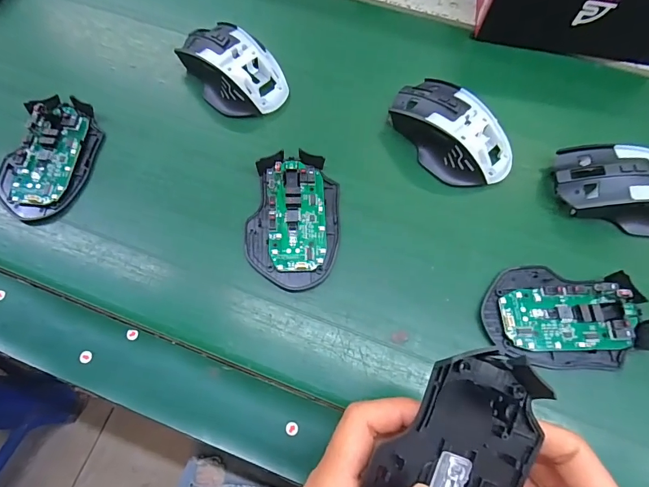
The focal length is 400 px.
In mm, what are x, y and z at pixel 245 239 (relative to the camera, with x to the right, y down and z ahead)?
(-63, -3, 316)

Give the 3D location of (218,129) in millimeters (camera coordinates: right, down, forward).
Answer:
(-97, -105, 358)

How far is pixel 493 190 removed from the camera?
1.148ft

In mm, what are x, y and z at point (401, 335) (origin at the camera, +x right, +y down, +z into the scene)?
(57, 68, 298)

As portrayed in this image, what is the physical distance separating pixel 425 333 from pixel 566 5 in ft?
1.080

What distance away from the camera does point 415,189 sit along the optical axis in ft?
1.137

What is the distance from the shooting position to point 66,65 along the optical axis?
0.374 m

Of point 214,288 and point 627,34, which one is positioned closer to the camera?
point 214,288

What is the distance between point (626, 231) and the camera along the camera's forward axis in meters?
0.345

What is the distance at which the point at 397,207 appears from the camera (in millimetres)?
339

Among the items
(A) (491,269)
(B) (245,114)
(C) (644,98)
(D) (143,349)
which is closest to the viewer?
(D) (143,349)

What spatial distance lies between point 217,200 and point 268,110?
0.338 ft

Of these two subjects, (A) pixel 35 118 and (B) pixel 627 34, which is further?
(B) pixel 627 34

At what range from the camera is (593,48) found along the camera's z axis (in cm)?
40.4

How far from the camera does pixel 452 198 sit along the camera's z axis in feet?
1.130

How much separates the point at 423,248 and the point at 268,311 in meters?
0.133

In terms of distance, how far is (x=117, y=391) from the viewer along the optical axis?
27.0cm

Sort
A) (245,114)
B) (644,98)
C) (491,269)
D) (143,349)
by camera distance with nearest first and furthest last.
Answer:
1. (143,349)
2. (491,269)
3. (245,114)
4. (644,98)

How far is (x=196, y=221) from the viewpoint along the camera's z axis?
1.047 ft

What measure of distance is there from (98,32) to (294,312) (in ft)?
1.174

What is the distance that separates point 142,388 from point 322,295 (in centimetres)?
14.4

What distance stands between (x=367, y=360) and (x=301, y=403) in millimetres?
55
